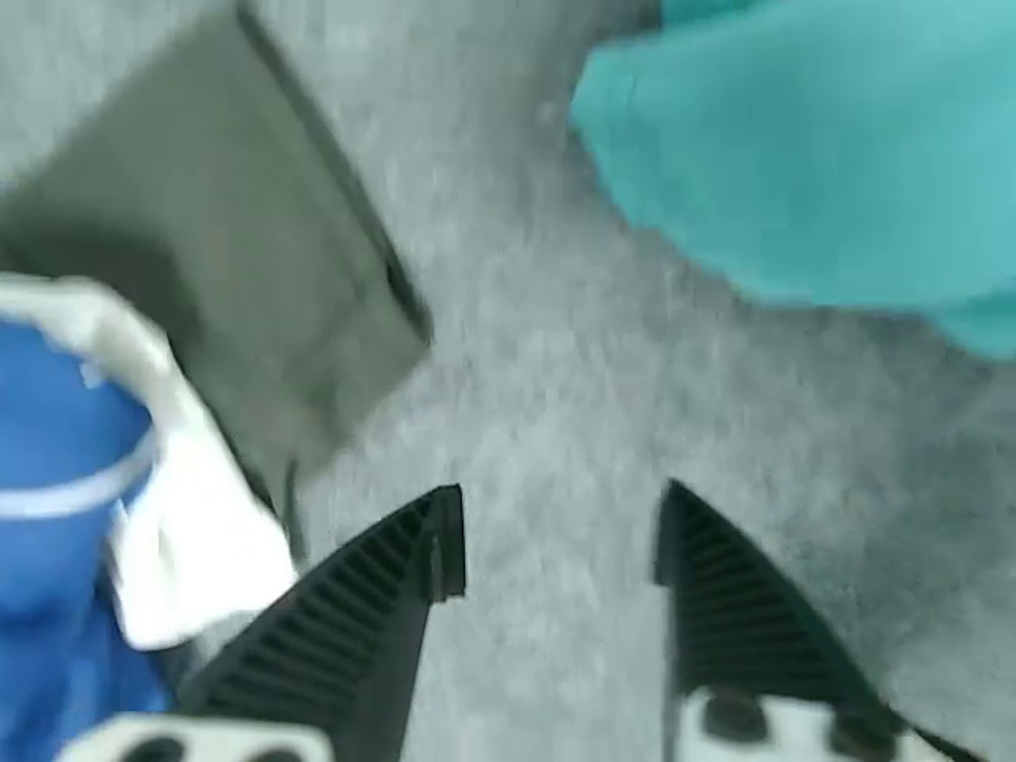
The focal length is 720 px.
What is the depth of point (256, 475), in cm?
21.2
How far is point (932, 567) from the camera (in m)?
0.22
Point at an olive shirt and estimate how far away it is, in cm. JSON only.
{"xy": [208, 304], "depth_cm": 19.8}
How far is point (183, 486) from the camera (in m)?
0.21
